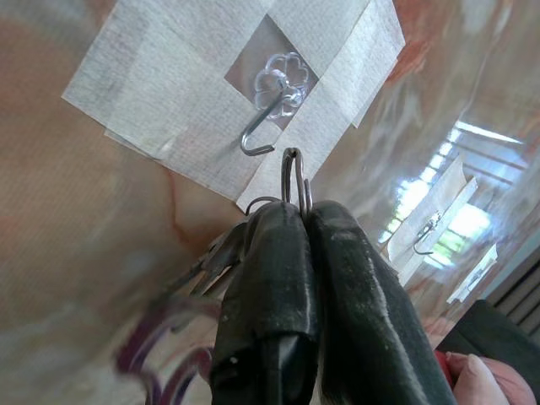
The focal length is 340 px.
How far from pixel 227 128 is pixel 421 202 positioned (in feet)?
0.59

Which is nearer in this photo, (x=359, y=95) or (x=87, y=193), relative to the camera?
(x=87, y=193)

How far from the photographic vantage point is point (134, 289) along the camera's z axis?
0.397ft

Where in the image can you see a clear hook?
(271, 107)

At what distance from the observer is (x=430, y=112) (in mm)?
186

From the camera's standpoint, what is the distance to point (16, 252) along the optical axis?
0.292 feet

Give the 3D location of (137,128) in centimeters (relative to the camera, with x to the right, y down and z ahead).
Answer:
(-3.6, -1.9, 9.2)

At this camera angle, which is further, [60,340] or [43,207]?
[60,340]

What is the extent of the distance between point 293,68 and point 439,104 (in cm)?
11.4

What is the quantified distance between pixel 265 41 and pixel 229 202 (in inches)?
2.21

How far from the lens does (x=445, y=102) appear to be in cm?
19.1

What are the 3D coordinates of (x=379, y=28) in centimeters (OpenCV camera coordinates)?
(4.1, -6.4, 12.6)

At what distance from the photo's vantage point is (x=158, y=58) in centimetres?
8.5

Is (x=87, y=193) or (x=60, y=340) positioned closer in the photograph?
(x=87, y=193)

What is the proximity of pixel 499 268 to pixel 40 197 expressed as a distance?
0.68 metres

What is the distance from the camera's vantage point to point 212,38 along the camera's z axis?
9.1 centimetres

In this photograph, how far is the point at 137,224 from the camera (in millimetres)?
108

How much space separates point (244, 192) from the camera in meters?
0.13
